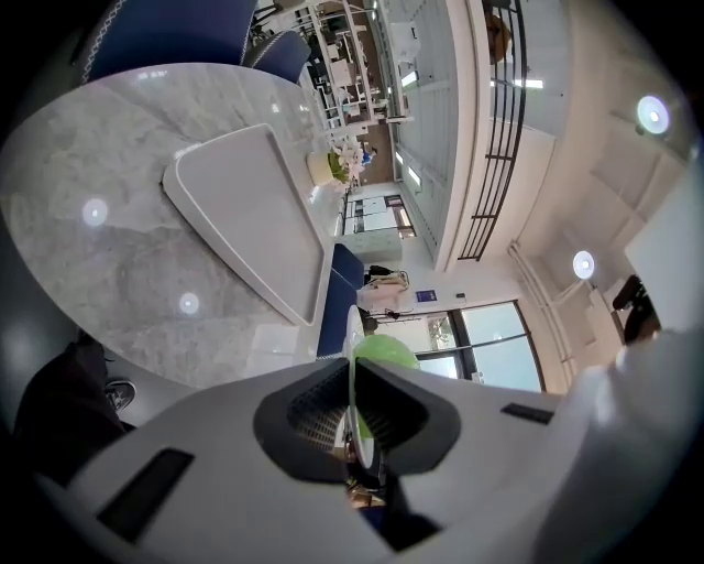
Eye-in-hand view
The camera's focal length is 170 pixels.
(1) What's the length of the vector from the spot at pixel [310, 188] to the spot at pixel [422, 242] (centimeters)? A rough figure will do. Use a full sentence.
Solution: The spot at pixel [310, 188] and the spot at pixel [422, 242] sit about 465 centimetres from each other.
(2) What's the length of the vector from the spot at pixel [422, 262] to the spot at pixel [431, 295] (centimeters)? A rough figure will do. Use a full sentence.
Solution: The spot at pixel [422, 262] and the spot at pixel [431, 295] sit about 99 centimetres from each other.
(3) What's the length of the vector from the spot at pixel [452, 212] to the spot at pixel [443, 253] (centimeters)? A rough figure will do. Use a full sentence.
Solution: The spot at pixel [452, 212] and the spot at pixel [443, 253] sit about 110 centimetres from each other.
